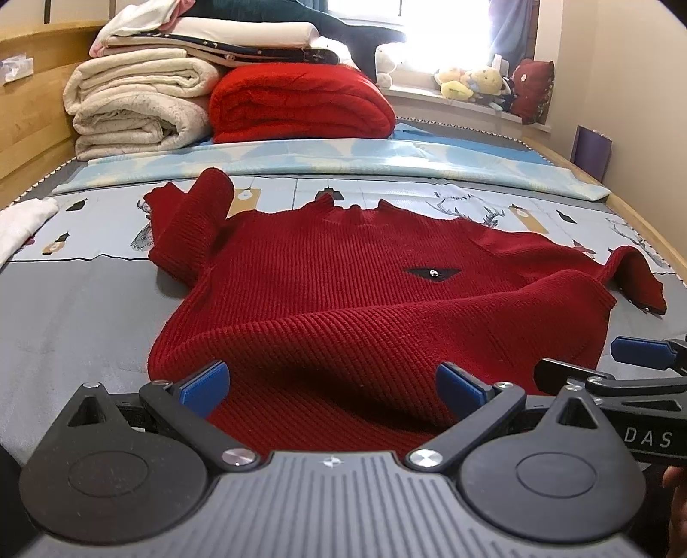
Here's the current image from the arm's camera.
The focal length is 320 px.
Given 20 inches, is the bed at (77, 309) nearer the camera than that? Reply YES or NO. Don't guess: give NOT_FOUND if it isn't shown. YES.
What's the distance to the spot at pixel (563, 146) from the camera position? ~49.8 inches.
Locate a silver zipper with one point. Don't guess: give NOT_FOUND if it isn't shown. NOT_FOUND
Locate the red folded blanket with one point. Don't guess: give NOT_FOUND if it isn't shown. (300, 106)
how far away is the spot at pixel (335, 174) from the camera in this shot ~28.2 inches.
